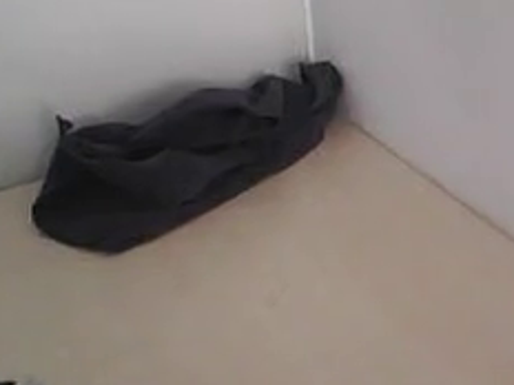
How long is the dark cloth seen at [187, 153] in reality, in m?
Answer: Approx. 0.229 m.
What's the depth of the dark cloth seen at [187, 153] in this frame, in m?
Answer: Approx. 0.766 m.
